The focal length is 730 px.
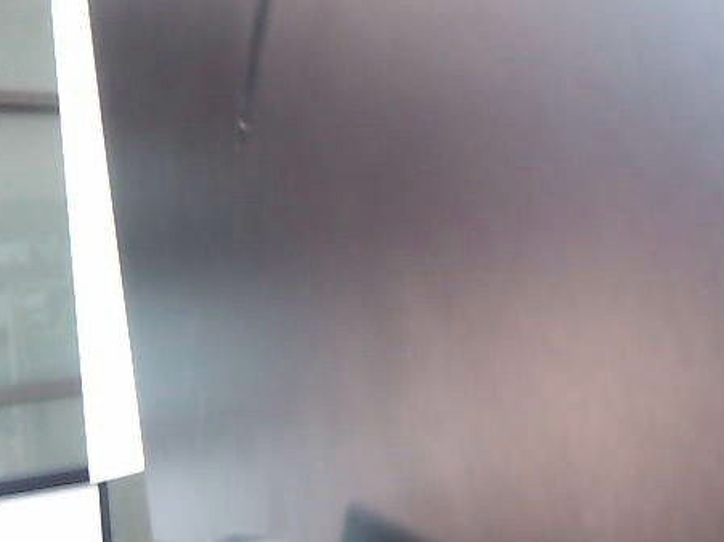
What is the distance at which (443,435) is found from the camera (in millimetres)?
87

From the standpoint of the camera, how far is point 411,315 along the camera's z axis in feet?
0.31

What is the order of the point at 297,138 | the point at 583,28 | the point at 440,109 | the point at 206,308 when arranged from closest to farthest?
1. the point at 583,28
2. the point at 440,109
3. the point at 297,138
4. the point at 206,308

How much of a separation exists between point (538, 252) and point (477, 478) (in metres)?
0.03

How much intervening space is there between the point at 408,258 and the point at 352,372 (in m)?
0.03

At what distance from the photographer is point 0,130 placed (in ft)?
7.78

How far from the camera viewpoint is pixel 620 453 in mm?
62

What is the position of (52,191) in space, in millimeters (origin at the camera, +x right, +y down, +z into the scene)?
(-965, -250, 2380)

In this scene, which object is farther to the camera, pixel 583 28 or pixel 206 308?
pixel 206 308

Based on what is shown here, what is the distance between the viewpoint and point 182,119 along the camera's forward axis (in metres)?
0.19

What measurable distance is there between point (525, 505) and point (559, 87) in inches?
1.64

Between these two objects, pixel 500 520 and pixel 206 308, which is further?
pixel 206 308

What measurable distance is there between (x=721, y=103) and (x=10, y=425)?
94.15 inches

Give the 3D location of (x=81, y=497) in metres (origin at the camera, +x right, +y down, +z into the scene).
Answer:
(-0.461, 0.374, 1.262)

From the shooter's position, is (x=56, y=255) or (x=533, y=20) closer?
(x=533, y=20)

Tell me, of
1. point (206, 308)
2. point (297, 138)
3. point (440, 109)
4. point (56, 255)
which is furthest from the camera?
point (56, 255)

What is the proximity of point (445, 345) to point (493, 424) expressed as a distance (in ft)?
0.04

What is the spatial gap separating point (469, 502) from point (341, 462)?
0.04 m

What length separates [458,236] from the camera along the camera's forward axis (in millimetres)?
82

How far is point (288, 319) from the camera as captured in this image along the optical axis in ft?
0.43

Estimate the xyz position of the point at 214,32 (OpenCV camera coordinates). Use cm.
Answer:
(-3.2, -5.2, 16.0)

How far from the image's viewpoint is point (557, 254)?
2.62 inches

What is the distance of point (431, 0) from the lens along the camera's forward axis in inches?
3.31
